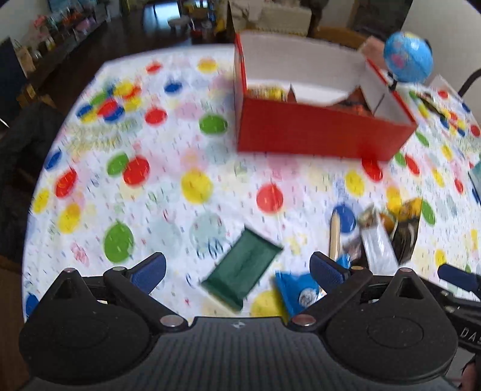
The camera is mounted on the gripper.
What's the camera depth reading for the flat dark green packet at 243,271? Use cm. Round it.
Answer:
24 cm.
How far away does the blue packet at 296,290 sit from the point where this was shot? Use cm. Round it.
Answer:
21 cm.
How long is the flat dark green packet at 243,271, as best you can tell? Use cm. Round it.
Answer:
9 cm.
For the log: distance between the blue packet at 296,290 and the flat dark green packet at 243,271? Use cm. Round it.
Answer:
6 cm.
